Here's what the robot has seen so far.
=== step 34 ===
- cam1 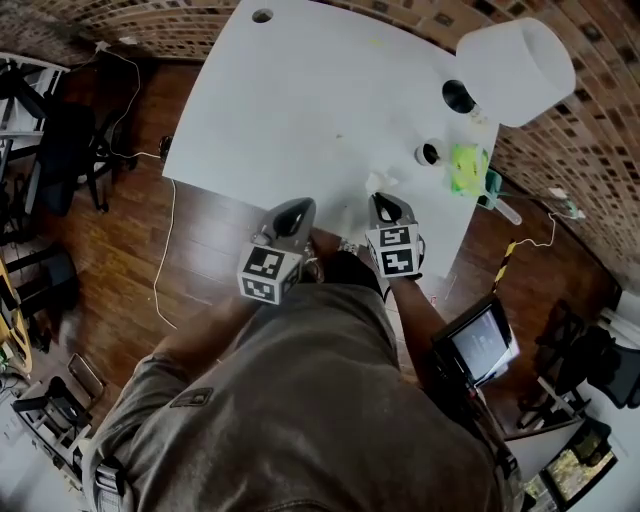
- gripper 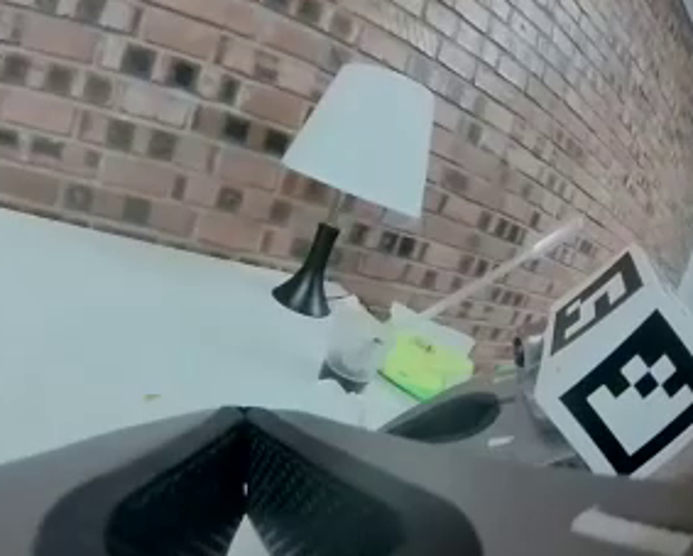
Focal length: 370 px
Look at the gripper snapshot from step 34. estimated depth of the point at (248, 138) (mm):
584
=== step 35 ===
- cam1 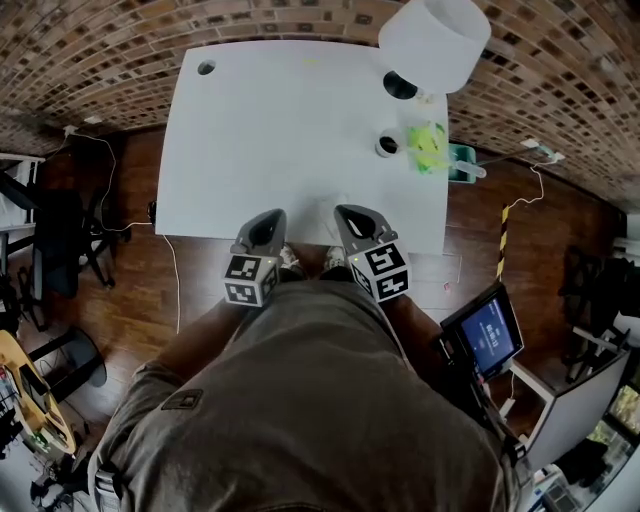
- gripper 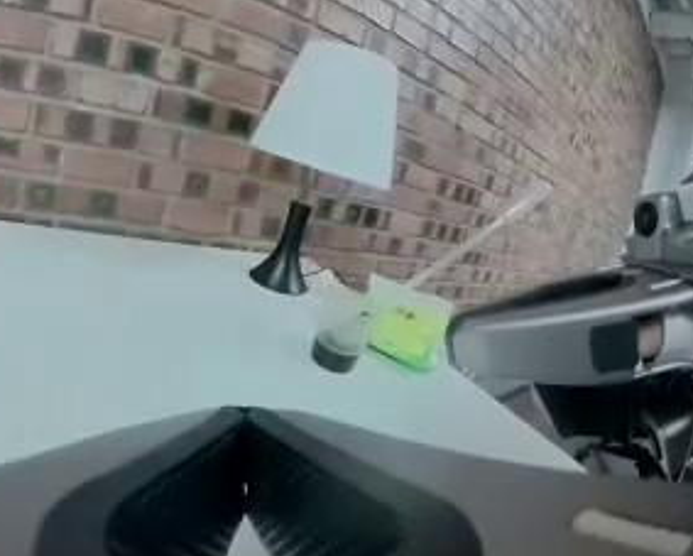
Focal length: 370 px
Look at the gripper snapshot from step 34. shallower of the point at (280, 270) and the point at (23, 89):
point at (23, 89)
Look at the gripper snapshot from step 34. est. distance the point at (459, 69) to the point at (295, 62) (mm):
392
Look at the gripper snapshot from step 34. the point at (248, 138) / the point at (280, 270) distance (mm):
266
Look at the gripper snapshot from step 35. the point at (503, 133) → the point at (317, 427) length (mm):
1194
